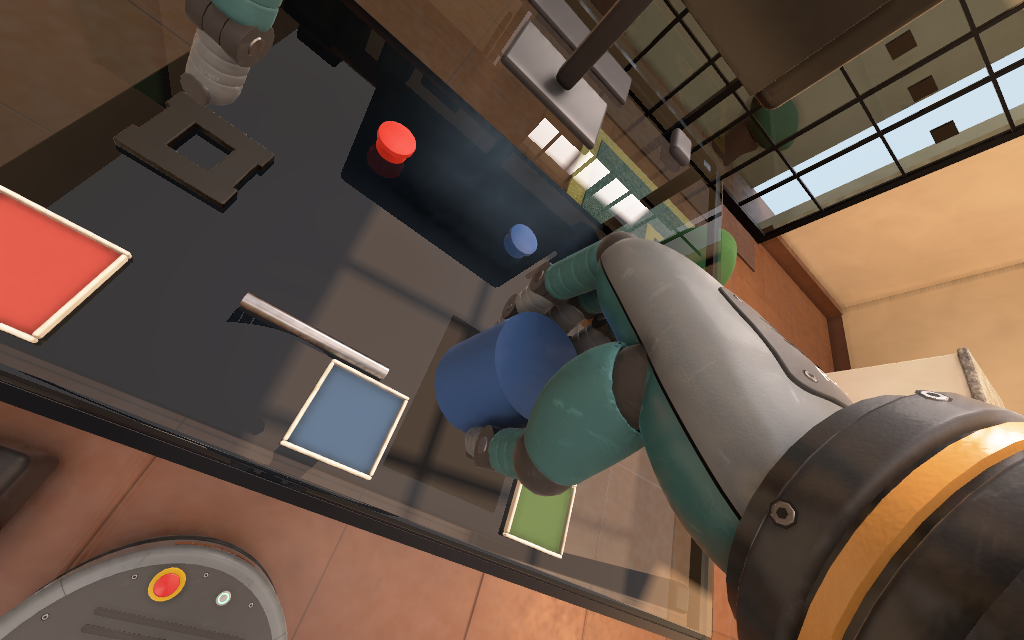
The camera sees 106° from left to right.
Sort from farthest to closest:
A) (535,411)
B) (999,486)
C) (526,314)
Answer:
1. (526,314)
2. (535,411)
3. (999,486)

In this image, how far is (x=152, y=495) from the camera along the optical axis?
2.711 ft

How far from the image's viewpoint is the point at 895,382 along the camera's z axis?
2438 millimetres

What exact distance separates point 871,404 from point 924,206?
4.103m

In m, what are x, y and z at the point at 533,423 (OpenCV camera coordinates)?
(0.006, 0.031, 0.115)

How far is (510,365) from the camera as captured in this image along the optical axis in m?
0.154

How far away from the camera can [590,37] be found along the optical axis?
2.446ft

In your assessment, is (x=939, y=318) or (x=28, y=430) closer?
(x=28, y=430)

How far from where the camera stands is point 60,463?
0.766m

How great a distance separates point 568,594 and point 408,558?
70.3 centimetres

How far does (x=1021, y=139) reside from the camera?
2.354m

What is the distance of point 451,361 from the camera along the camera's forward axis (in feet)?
0.589

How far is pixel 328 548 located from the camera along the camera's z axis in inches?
38.45

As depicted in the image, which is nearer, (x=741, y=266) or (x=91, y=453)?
(x=91, y=453)

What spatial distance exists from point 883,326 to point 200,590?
4.711 metres

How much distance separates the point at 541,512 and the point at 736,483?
20.11 inches

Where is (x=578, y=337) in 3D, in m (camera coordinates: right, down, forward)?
(0.034, 0.009, 0.201)

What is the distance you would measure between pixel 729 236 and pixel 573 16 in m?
0.889

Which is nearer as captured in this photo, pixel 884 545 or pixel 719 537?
pixel 884 545

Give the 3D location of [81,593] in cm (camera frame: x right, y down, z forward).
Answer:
(-65.9, 41.9, 59.8)

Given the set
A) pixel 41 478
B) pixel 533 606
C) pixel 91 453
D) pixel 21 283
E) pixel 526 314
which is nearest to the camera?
pixel 526 314

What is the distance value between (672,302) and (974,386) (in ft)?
10.640

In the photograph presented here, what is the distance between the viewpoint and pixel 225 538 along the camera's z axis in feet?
2.863
